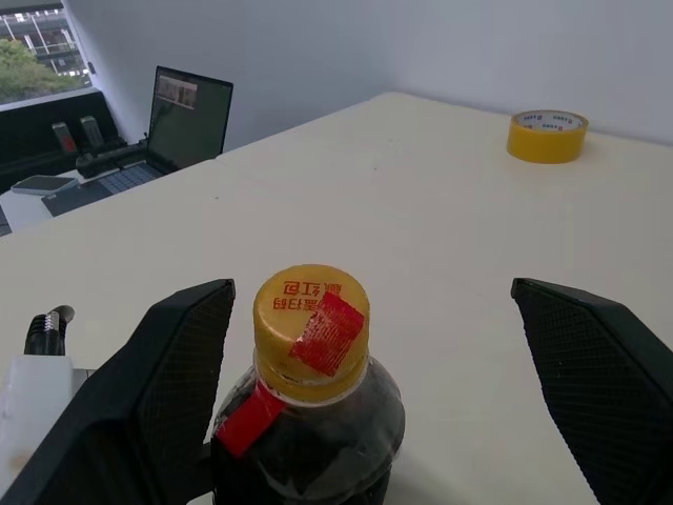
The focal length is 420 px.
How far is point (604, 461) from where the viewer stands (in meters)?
0.071

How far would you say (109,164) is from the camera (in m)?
0.926

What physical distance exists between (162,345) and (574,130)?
0.540 m

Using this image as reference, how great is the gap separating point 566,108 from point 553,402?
2.102ft

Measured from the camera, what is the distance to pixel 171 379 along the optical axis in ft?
0.218

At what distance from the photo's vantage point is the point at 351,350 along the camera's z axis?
9.0cm

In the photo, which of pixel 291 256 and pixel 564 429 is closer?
pixel 564 429

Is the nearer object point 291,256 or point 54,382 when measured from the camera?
point 54,382

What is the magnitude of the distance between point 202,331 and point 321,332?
0.080 feet

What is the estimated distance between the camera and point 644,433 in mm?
62

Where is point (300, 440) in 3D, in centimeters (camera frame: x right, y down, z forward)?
(-0.8, 4.7, 10.4)

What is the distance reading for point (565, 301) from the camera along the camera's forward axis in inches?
3.26

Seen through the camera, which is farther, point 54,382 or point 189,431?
point 54,382

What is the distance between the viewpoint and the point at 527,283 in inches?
3.90

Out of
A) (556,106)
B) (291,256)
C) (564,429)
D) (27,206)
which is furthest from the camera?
(27,206)

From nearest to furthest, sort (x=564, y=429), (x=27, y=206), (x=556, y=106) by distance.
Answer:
(x=564, y=429) → (x=556, y=106) → (x=27, y=206)

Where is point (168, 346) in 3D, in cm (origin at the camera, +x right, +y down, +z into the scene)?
(-2.6, 1.5, 6.7)

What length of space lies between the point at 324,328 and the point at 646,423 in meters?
0.057

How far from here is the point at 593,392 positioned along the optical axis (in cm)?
7.4

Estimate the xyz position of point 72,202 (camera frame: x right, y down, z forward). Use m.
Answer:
(-0.537, -0.107, 0.847)

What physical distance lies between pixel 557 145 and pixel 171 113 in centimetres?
74.7

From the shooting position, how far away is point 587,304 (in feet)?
0.255
